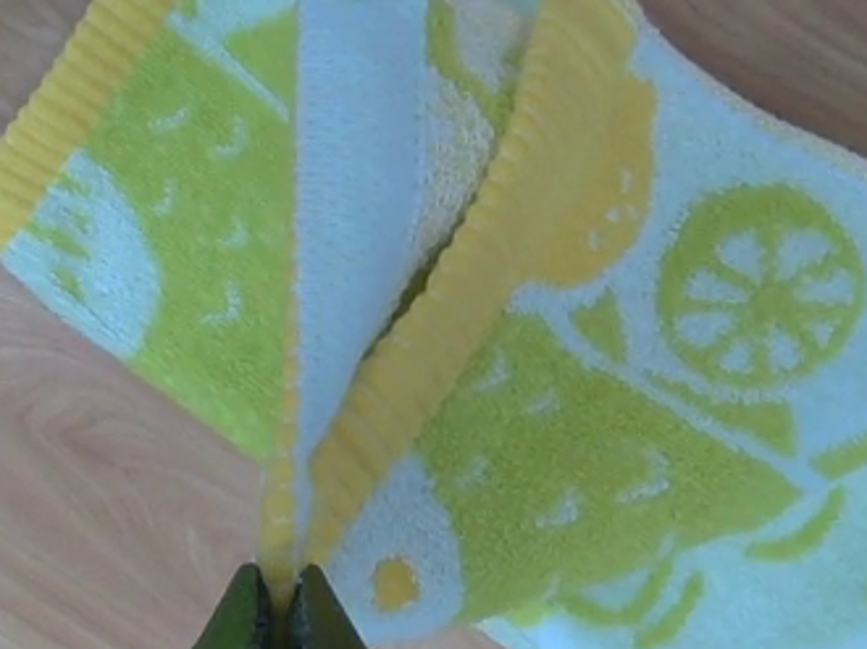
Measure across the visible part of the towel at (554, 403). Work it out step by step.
Actual size: about 13.4 cm
Opposite edges: (400, 634), (752, 107)
Size in the image = sqrt((752 - 400)^2 + (634 - 107)^2) = 634 px
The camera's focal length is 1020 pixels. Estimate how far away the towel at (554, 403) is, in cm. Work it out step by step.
Depth = focal length * actual size / size in the image = 1020 * 13.4 / 634 = 21.6 cm
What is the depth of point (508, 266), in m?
0.21
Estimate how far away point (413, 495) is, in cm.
22.6
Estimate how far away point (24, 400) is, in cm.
25.5
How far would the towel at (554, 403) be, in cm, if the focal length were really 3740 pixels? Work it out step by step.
Depth = focal length * actual size / size in the image = 3740 * 13.4 / 634 = 79.0 cm
